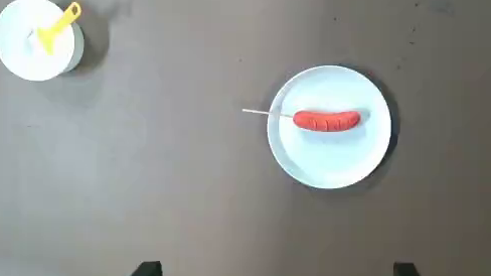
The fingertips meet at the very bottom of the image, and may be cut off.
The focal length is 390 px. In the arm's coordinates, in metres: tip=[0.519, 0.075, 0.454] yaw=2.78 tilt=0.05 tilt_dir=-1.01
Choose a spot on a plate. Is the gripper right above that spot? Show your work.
Plate: pixel (329, 150)
Where the gripper would land: (309, 140)
Gap right in the image ≈ 0.030 m
Gap up in the image ≈ -0.015 m
Image right, in the arm's axes = (cos(yaw), sin(yaw)) = (cos(2.78), sin(2.78)) = (-0.935, 0.354)
Image up, in the arm's axes = (-sin(yaw), cos(yaw)) = (-0.354, -0.935)
Move = gap right × image right + gap up × image up = 0.030 × (-0.935, 0.354) + (-0.015) × (-0.354, -0.935) = (-0.023, 0.025) m
Goal = tip + move = (0.519, 0.075) + (-0.023, 0.025) = (0.496, 0.100) m
Distance to move = √((-0.023)² + 0.025²) = 0.034 m
Lined up (within 0.02 m)? 0.034 ≥ 0.02, so no
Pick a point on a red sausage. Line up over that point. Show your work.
Red sausage: pixel (327, 121)
Where the gripper would land: (309, 140)
Gap right in the image ≈ 0.027 m
Gap up in the image ≈ 0.031 m
Image right, in the arm's axes = (cos(yaw), sin(yaw)) = (cos(2.78), sin(2.78)) = (-0.935, 0.354)
Image up, in the arm's axes = (-sin(yaw), cos(yaw)) = (-0.354, -0.935)
Move = gap right × image right + gap up × image up = 0.027 × (-0.935, 0.354) + 0.031 × (-0.354, -0.935) = (-0.036, -0.019) m
Goal = tip + move = (0.519, 0.075) + (-0.036, -0.019) = (0.483, 0.056) m
Distance to move = √((-0.036)² + (-0.019)²) = 0.041 m
Already lined up (within 0.02 m)? 0.041 ≥ 0.02, so no
